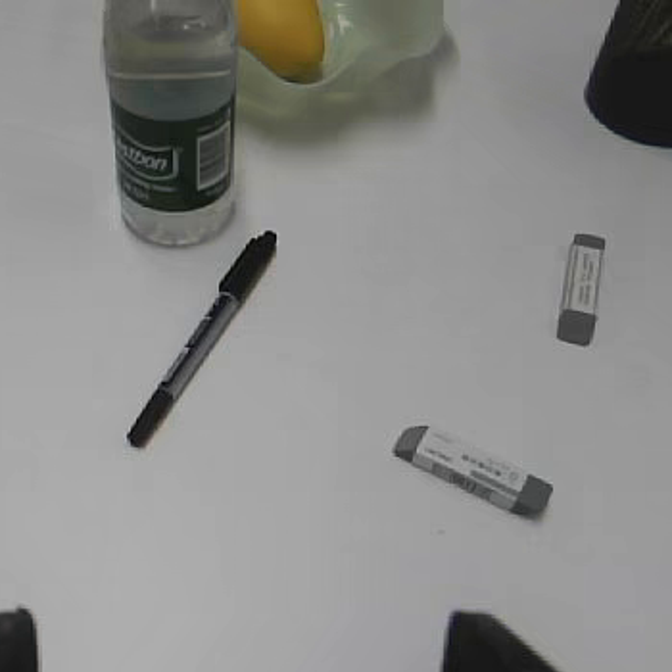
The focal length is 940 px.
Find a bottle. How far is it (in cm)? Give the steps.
Position in the image: (169, 48)
Endpoints: (114, 122), (233, 122)
Apparent size = 233 - 114 = 119 px
Physical size: about 5.4 cm
Depth = focal length * physical size / apparent size = 940 * 5.4 / 119 = 42.7 cm
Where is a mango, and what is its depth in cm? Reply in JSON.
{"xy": [281, 29], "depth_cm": 51.4}
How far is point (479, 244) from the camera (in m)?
0.482
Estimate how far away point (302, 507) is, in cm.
39.1
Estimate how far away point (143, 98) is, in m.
0.409
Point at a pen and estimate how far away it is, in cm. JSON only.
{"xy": [250, 264], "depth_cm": 46.0}
